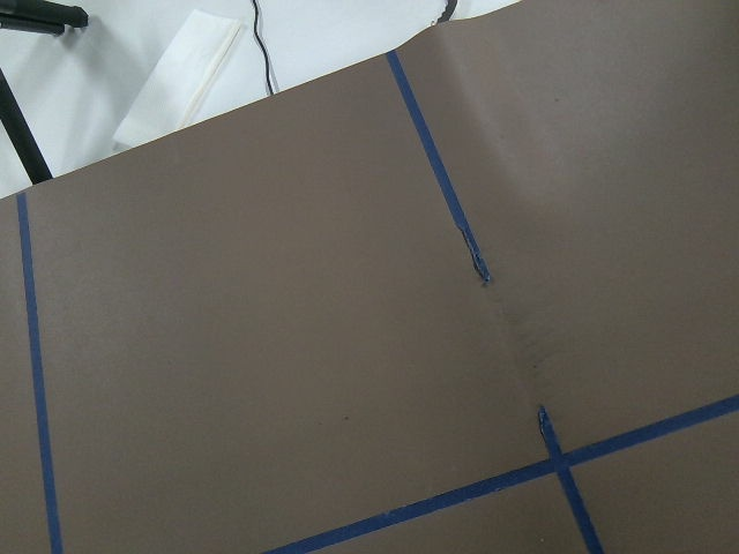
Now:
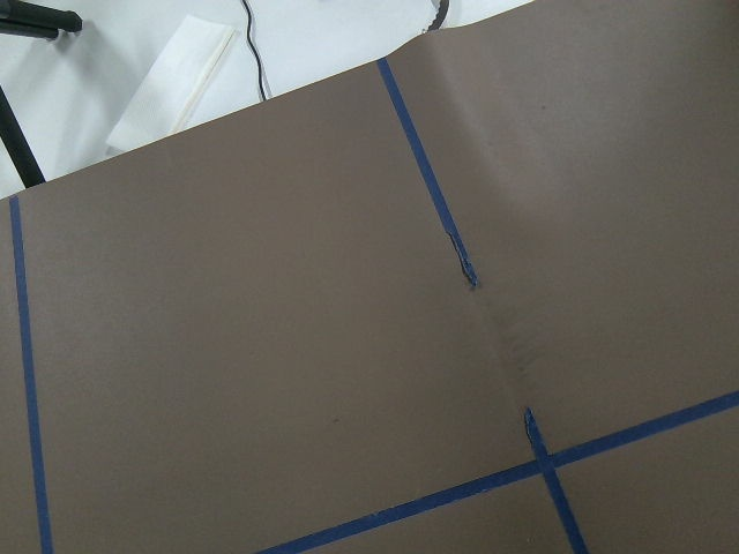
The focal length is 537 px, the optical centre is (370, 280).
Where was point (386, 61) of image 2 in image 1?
[395, 54]
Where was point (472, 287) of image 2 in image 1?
[484, 283]
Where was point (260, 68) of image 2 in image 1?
[267, 62]
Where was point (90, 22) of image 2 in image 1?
[96, 17]
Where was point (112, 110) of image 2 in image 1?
[119, 106]
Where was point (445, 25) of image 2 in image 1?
[454, 17]
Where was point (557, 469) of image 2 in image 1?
[571, 467]
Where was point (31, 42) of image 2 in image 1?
[38, 37]
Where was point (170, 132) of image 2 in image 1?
[177, 127]
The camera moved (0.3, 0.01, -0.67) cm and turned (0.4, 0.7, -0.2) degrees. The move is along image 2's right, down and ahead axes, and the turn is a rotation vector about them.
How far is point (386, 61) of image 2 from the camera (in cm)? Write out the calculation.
Same point in image 1: (395, 54)
Lens distortion: small
With the camera's turn undone = (395, 54) rotated by (-0.4, -0.7, 0.2) degrees = (389, 59)
Parallax in x = 389 - 386 = 3 px, too small to triangulate
Depth ≈ 53.3 cm
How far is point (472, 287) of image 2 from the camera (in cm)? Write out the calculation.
Same point in image 1: (484, 283)
Lens distortion: small
With the camera's turn undone = (484, 283) rotated by (-0.4, -0.7, 0.2) degrees = (477, 287)
Parallax in x = 477 - 472 = 5 px, too small to triangulate
Depth ≈ 45.3 cm
